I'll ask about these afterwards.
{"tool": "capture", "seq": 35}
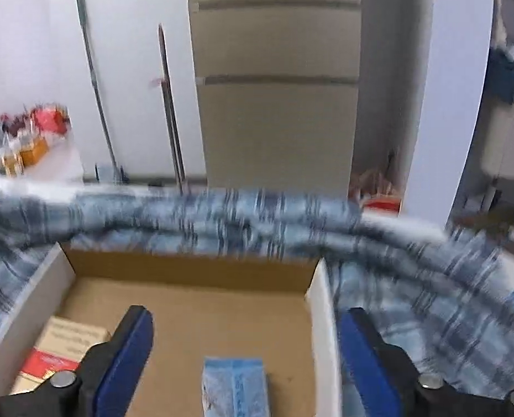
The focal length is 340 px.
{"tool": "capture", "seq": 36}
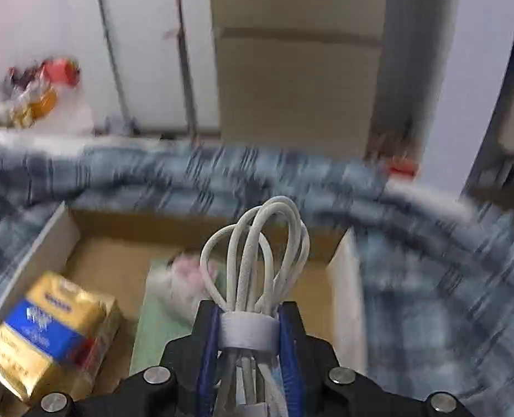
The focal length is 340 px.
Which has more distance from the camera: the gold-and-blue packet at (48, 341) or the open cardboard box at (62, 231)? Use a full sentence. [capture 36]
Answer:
Of the pair the open cardboard box at (62, 231) and the gold-and-blue packet at (48, 341), the one farther out is the open cardboard box.
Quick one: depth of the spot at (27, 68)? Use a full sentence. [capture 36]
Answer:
The range from the camera to the spot at (27, 68) is 2.36m.
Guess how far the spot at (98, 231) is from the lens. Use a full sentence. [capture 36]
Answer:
Measured from the camera, the spot at (98, 231) is 0.28m away.
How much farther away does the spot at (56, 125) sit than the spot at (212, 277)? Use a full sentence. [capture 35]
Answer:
Relative to the spot at (212, 277), the spot at (56, 125) is further back by 2.32m.
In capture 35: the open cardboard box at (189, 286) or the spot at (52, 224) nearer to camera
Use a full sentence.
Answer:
Of the open cardboard box at (189, 286) and the spot at (52, 224), the camera is closer to the open cardboard box at (189, 286).
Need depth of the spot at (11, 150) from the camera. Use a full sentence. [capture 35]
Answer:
Measured from the camera, the spot at (11, 150) is 2.15m away.
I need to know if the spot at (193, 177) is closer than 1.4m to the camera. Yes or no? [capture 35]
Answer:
no
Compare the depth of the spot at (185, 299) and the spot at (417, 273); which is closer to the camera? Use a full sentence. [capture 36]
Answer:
Between the spot at (185, 299) and the spot at (417, 273), the one that comes first in depth is the spot at (185, 299).
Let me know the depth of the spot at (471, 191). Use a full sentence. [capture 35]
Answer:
The camera sees the spot at (471, 191) at a depth of 1.63m.
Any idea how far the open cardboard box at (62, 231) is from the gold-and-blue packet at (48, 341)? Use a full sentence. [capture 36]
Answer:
Between the open cardboard box at (62, 231) and the gold-and-blue packet at (48, 341), the distance is 0.12m.
